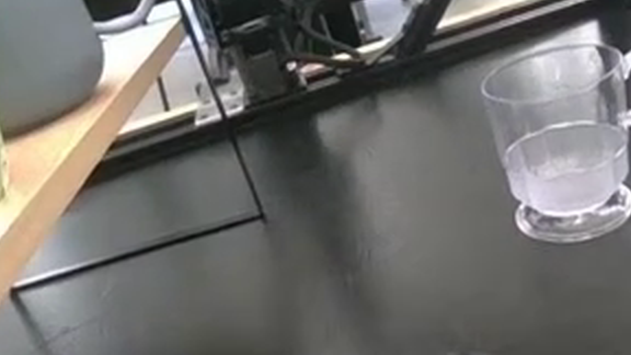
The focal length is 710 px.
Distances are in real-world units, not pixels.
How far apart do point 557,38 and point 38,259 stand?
1.624ft

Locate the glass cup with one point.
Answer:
(570, 141)

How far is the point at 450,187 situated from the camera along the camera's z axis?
18.12 inches

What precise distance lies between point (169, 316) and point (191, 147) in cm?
31.0

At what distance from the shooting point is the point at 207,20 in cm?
69.7

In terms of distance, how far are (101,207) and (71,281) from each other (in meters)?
0.134

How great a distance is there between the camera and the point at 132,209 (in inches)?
24.16

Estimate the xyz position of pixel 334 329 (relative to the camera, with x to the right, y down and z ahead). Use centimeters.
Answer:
(1.0, 7.9, 36.1)

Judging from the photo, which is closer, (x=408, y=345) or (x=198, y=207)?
(x=408, y=345)

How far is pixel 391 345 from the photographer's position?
0.333 meters

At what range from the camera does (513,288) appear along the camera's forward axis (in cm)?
34.0

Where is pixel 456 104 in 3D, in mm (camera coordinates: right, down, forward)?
(119, -60, 595)

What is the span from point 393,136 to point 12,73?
0.332 meters

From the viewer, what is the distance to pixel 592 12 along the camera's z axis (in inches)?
27.79

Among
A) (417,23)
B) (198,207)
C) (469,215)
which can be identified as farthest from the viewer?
(417,23)

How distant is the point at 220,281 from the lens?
0.449m

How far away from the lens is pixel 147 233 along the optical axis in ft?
1.817

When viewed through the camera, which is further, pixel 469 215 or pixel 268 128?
pixel 268 128
